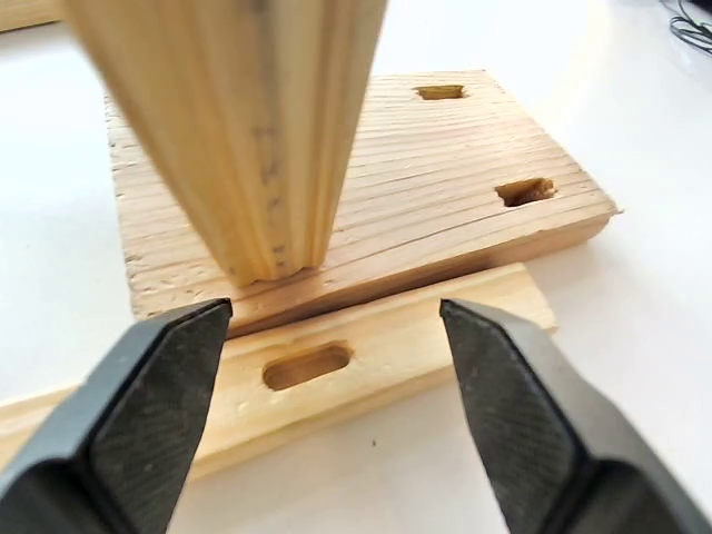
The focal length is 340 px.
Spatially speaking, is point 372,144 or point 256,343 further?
point 372,144

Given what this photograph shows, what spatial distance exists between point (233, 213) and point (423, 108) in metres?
0.149

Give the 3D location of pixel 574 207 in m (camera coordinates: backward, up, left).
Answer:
(-0.167, 0.039, -0.111)

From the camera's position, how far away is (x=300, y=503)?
0.354 ft

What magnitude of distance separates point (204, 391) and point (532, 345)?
0.076m

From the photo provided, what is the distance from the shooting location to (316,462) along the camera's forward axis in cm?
11.5

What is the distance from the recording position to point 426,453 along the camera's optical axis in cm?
12.1

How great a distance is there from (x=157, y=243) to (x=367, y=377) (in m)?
0.088

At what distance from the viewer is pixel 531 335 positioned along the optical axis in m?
0.070

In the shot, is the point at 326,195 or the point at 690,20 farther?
the point at 690,20

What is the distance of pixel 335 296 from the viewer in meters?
0.124

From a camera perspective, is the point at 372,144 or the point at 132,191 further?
the point at 372,144

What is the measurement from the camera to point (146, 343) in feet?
0.221

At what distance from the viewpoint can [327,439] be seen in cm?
11.9

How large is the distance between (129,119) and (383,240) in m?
0.092

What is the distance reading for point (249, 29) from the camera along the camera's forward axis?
0.169 feet

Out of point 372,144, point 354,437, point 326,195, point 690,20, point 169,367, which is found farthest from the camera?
point 690,20

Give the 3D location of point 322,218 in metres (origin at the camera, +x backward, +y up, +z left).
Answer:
(-0.102, 0.020, 0.009)

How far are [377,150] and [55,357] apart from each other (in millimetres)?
156

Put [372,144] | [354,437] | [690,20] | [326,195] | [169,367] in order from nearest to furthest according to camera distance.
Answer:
[169,367]
[326,195]
[354,437]
[372,144]
[690,20]

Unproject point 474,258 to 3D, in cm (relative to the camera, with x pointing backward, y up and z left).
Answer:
(-14.6, 1.2, -5.4)

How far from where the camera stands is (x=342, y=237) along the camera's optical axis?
13.4cm
